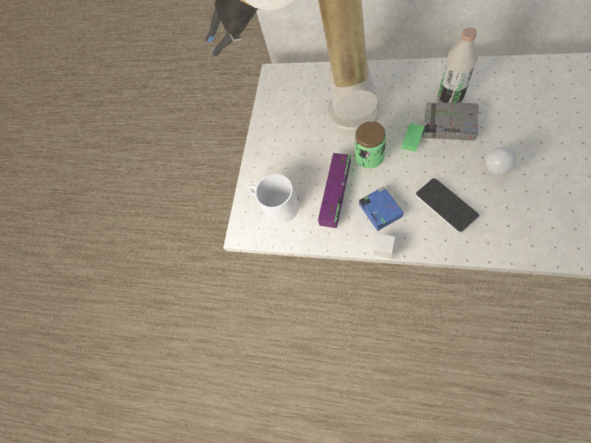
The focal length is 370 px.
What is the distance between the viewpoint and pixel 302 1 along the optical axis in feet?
3.568

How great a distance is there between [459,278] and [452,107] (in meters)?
0.966

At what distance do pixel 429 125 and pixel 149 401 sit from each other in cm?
166.6

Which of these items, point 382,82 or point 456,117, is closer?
point 456,117

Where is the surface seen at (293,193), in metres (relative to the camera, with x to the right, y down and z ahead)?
(-0.006, -0.067, 0.892)

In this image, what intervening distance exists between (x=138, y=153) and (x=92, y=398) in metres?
1.367

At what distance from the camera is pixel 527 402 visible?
1.466 metres

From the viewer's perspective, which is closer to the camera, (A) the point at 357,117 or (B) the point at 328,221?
(B) the point at 328,221

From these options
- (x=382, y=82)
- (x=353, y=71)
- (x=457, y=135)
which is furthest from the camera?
(x=382, y=82)

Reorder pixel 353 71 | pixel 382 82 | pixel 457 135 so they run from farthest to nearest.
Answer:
1. pixel 382 82
2. pixel 457 135
3. pixel 353 71

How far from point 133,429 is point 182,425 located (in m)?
0.234

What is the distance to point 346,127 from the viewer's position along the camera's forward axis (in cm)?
99.9

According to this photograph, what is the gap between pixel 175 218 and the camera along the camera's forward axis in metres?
2.076

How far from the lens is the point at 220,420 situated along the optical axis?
5.363 feet

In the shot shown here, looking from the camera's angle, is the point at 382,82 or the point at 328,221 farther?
the point at 382,82

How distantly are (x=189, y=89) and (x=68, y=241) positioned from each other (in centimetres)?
118.8

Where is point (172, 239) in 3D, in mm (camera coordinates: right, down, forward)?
(-671, 98, 2027)

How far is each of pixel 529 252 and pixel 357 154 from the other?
17.66 inches

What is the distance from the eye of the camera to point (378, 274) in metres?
1.761

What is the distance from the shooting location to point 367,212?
907 mm

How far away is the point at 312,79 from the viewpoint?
3.699 feet

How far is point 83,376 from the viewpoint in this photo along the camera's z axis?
1.818 meters

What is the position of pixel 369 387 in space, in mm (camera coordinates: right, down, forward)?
(316, 704, 1584)
